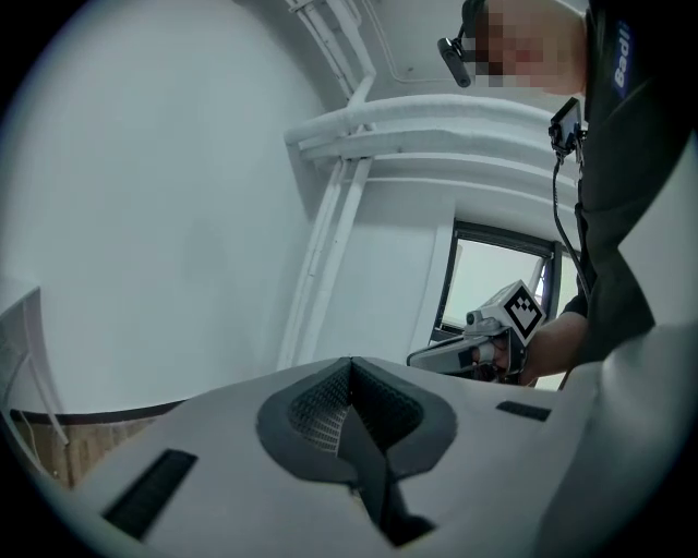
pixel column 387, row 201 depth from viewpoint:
45.3 in
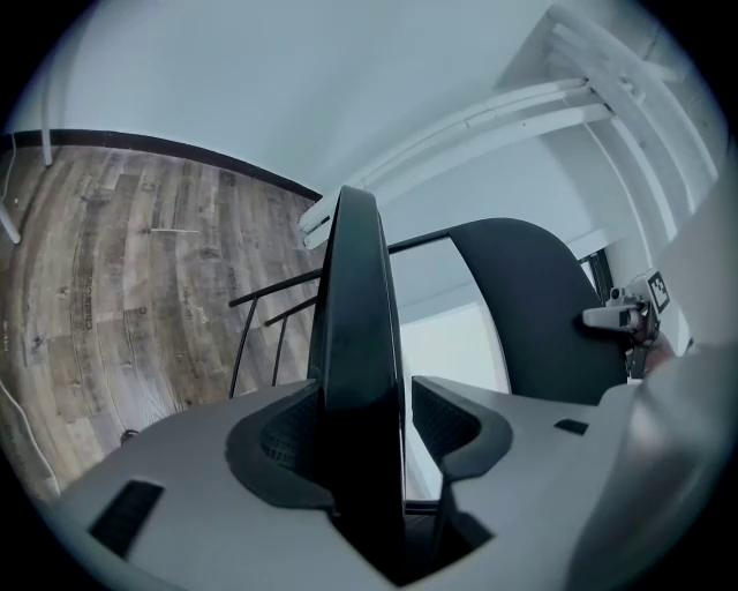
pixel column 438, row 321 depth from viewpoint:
50.3 in
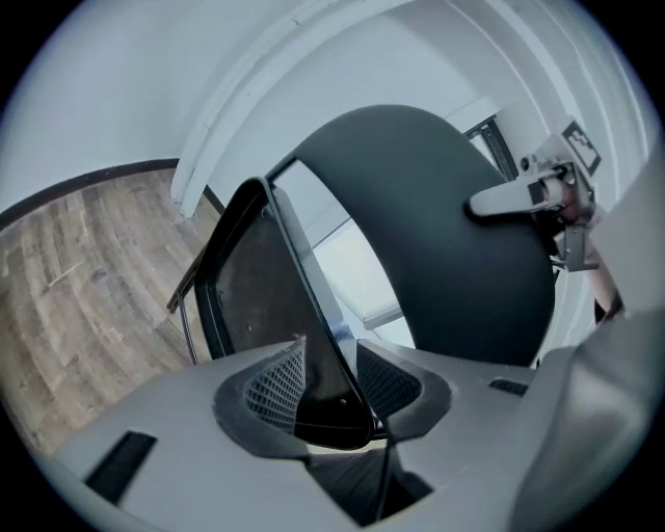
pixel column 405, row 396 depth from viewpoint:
2.6 in
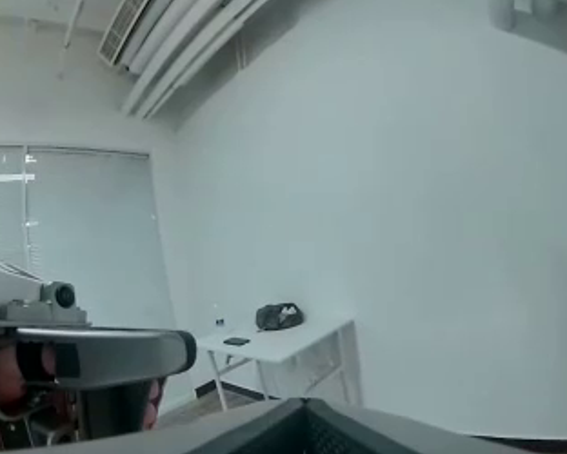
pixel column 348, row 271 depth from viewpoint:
61.1 in
